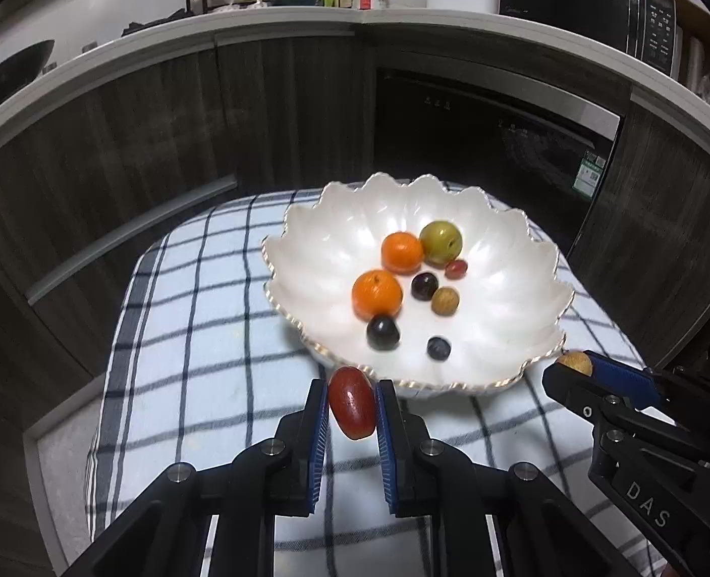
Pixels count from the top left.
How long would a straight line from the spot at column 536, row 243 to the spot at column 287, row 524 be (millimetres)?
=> About 340mm.
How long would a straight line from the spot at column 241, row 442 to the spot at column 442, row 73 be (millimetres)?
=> About 731mm.
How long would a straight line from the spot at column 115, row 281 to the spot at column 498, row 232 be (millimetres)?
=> About 750mm.
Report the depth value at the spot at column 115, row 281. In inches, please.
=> The depth is 21.9in.
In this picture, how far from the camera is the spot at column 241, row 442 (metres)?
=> Roughly 0.201m.
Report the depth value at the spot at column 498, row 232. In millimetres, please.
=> The spot at column 498, row 232 sits about 328mm away.
